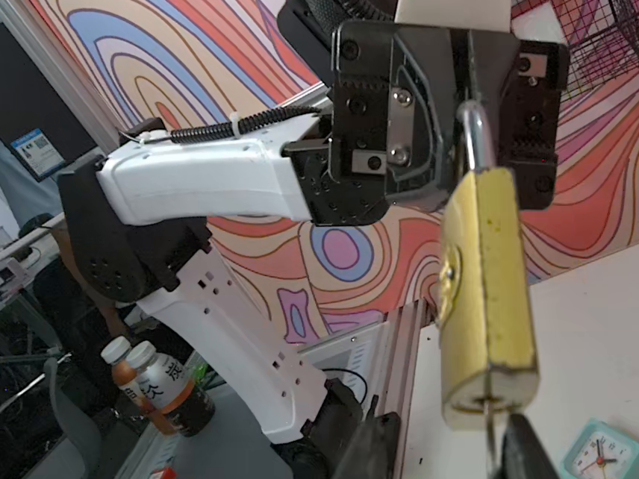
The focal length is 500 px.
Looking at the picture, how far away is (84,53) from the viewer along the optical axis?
799 mm

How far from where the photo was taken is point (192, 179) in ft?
1.270

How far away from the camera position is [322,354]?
91.9cm

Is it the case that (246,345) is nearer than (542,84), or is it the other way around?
(542,84)

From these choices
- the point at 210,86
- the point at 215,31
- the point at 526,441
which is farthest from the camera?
the point at 210,86

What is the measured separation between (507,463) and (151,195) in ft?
1.192

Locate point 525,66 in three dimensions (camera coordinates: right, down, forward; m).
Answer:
(0.088, -0.069, 0.196)

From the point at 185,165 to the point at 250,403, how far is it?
0.806 feet

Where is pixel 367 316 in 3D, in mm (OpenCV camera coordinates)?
(91, 123, 912)

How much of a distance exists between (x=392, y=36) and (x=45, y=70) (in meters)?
0.757

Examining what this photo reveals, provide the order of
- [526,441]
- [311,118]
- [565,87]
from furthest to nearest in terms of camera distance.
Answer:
[311,118] → [565,87] → [526,441]

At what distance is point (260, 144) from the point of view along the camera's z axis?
364 mm

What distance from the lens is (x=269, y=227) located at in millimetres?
873

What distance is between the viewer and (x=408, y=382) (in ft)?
2.384

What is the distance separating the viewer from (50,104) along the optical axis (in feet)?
3.040

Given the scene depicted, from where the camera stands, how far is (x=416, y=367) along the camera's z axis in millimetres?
745

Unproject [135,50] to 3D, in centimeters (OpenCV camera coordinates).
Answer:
(-25.7, -26.0, 77.3)

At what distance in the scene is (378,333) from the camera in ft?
2.817

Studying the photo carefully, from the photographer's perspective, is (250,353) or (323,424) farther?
(323,424)

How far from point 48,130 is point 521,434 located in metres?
1.011

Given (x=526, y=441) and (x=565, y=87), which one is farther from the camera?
(x=565, y=87)

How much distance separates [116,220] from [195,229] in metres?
0.074

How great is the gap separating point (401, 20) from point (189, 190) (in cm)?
24.1
